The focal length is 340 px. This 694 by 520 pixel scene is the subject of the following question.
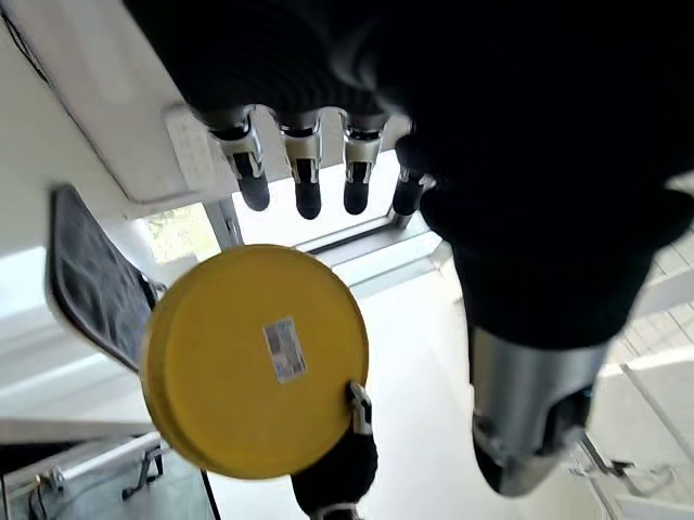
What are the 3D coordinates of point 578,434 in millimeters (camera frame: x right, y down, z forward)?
(47, 33, 72)

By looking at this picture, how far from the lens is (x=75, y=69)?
1.695ft

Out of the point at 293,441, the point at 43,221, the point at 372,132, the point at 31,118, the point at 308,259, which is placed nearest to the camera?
the point at 372,132

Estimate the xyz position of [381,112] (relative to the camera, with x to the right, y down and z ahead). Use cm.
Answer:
(0.7, -4.1, 8.5)

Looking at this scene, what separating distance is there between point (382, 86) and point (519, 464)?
0.083m

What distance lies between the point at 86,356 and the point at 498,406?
14.52 inches

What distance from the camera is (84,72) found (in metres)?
0.524

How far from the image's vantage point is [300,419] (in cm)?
26.5

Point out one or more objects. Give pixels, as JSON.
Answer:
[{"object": "plate", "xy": [256, 356]}]

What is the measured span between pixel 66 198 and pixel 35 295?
0.603 feet

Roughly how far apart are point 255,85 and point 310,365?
0.769 ft

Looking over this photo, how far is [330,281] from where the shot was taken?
0.303 metres

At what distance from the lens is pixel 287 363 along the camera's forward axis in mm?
265

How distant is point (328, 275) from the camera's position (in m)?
0.302

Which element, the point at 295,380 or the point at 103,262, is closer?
the point at 295,380

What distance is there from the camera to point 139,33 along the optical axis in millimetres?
517

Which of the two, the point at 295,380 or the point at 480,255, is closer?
the point at 480,255

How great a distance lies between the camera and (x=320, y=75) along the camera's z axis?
0.221 ft
